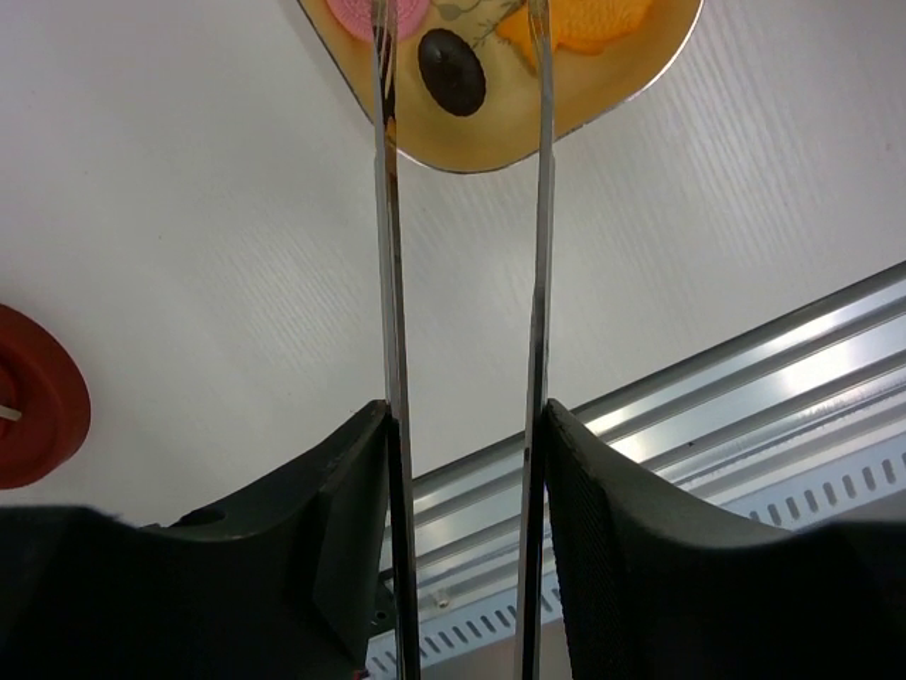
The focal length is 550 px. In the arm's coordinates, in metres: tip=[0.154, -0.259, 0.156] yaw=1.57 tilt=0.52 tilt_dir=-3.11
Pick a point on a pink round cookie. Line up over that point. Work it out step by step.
Pink round cookie: at (360, 20)
Going straight down, the gripper lands at: (472, 281)
Offset right in the picture ≈ -0.044 m
Offset up in the picture ≈ 0.115 m
Picture right, in the arm's axes = (cos(yaw), sin(yaw)) = (cos(1.57), sin(1.57)) = (0.001, 1.000)
Picture up, in the arm's axes = (-sin(yaw), cos(yaw)) = (-1.000, 0.001)
Move = offset right × picture right + offset up × picture up = -0.044 × (0.001, 1.000) + 0.115 × (-1.000, 0.001) = (-0.115, -0.044) m
Goal = tip + move = (0.154, -0.259) + (-0.115, -0.044) = (0.039, -0.303) m
Distance to move = √((-0.115)² + (-0.044)²) = 0.123 m
Lined up before the move (within 0.02 m)? 0.123 ≥ 0.02, so no
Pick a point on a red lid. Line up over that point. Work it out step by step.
Red lid: at (43, 383)
Going straight down, the gripper lands at: (472, 281)
Offset right in the picture ≈ -0.234 m
Offset up in the picture ≈ -0.051 m
Picture right, in the arm's axes = (cos(yaw), sin(yaw)) = (cos(1.57), sin(1.57)) = (0.001, 1.000)
Picture up, in the arm's axes = (-sin(yaw), cos(yaw)) = (-1.000, 0.001)
Move = offset right × picture right + offset up × picture up = -0.234 × (0.001, 1.000) + (-0.051) × (-1.000, 0.001) = (0.051, -0.234) m
Goal = tip + move = (0.154, -0.259) + (0.051, -0.234) = (0.205, -0.493) m
Distance to move = √(0.051² + (-0.234)²) = 0.239 m
Lined up before the move (within 0.02 m)? 0.239 ≥ 0.02, so no
